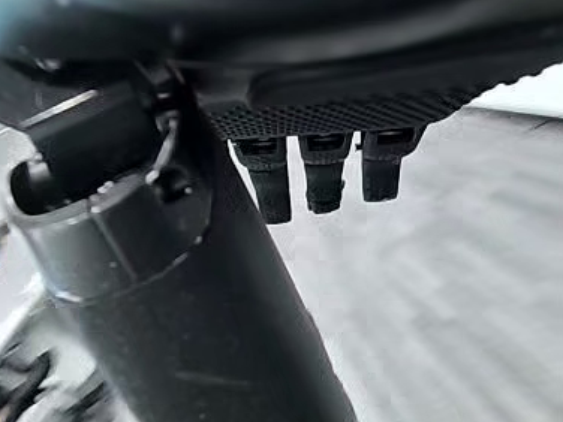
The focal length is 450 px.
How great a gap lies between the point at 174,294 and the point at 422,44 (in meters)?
0.043

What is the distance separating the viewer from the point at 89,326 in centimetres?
6.0

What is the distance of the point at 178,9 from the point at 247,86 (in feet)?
0.035

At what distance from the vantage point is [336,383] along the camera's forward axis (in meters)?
0.095

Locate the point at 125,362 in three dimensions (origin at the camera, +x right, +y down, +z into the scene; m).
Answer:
(-0.023, 0.022, 0.063)

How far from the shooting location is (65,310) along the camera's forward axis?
0.061m

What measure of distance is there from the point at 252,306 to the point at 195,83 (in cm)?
3.2

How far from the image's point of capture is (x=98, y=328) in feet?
0.197

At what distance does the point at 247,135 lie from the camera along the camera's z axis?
0.215ft

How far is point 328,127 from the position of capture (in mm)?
67

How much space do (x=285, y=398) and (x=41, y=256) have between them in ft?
0.149

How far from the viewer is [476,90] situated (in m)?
0.058

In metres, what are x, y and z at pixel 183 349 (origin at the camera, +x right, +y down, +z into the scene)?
(-0.015, 0.021, 0.065)

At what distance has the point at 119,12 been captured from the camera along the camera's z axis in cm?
4.5

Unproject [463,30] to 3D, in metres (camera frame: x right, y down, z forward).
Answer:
(0.019, -0.019, 0.050)

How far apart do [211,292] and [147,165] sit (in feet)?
0.069

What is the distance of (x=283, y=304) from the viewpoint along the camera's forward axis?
0.240ft
